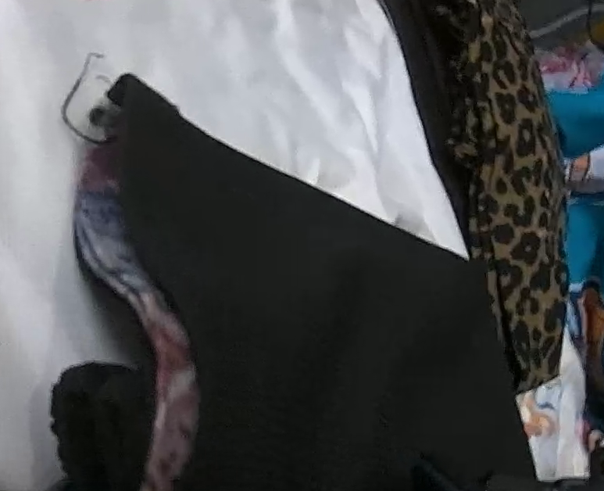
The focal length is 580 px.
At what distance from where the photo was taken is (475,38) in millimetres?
336

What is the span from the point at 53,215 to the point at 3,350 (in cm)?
4.0

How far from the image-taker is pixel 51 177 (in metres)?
0.149

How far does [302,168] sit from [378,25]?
0.508 feet

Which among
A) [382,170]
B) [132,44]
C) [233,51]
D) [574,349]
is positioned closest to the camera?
[132,44]

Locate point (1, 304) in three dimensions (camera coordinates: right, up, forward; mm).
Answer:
(-72, -13, 126)

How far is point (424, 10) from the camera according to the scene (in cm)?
36.2

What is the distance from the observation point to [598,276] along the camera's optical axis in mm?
549

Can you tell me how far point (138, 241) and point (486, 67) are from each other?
0.272 meters

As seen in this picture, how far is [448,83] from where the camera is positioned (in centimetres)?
35.5

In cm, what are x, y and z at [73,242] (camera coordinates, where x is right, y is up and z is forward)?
(-6.1, 0.2, 14.9)

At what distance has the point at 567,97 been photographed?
515 millimetres

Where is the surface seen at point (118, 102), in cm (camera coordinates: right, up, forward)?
(-5.6, 4.6, 17.1)

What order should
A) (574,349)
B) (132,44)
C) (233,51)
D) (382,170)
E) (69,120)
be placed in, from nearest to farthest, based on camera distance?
(69,120) → (132,44) → (233,51) → (382,170) → (574,349)

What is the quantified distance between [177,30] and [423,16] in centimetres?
20.8

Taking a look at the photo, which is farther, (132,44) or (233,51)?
(233,51)

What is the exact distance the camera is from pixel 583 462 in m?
0.478

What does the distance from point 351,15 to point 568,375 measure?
1.269ft

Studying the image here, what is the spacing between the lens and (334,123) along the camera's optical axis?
11.08 inches

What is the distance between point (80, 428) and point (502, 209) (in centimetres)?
29.1

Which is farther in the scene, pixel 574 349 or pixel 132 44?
pixel 574 349

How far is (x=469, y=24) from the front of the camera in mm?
338

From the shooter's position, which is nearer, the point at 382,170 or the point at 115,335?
the point at 115,335
